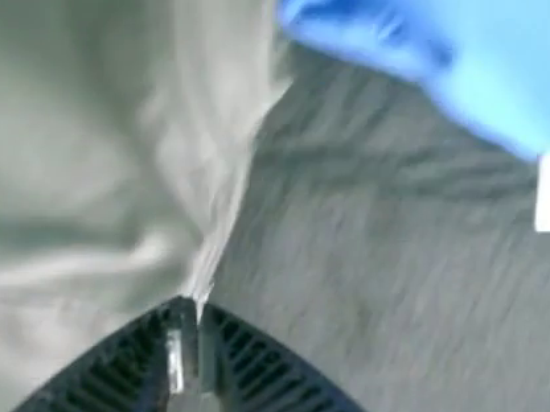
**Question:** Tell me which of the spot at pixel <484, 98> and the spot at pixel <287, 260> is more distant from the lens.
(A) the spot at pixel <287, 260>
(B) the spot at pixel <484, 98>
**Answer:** A

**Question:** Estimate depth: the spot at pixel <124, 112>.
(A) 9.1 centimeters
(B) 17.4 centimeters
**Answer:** B

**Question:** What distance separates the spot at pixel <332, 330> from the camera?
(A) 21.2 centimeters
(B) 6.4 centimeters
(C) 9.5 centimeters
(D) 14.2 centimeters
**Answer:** A

